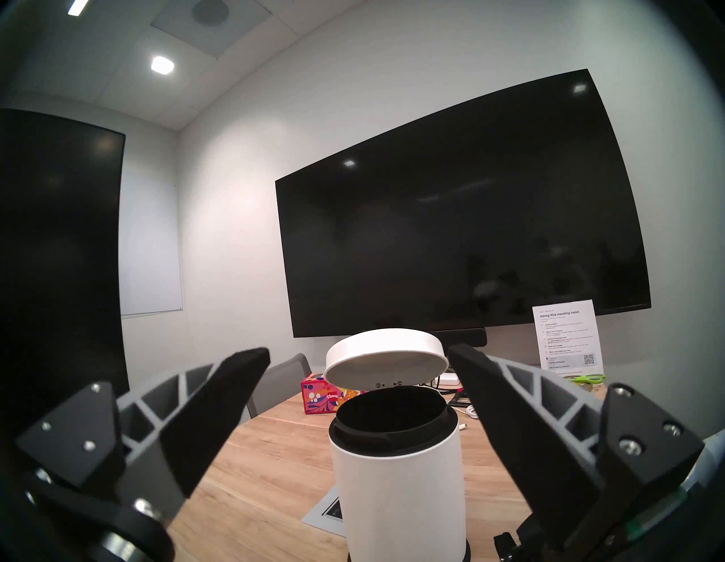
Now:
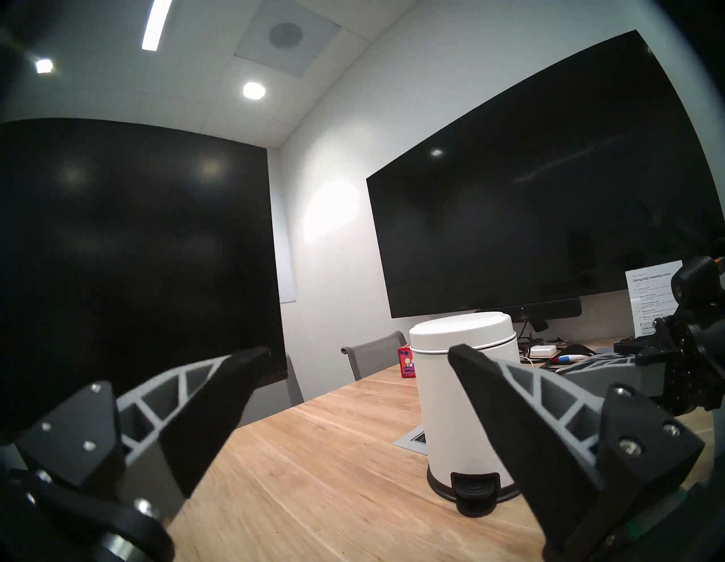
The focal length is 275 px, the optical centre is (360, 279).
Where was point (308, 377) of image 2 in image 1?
hidden
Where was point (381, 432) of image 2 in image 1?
[285, 502]
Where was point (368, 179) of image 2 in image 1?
[278, 182]
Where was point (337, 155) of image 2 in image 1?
[245, 149]
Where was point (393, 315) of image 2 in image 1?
[296, 334]
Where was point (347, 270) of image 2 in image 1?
[246, 279]
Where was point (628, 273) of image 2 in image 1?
[535, 308]
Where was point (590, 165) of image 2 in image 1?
[507, 201]
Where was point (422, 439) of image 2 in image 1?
[335, 512]
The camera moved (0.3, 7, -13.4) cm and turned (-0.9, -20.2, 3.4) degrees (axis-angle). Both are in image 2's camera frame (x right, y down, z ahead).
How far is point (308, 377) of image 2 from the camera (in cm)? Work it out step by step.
Match in image 1: hidden, so can't triangulate
Depth by eye: about 291.5 cm
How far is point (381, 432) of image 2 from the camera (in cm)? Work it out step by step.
Match in image 1: (285, 502)
Lens distortion: too large to triangulate
Depth by eye: about 65.6 cm
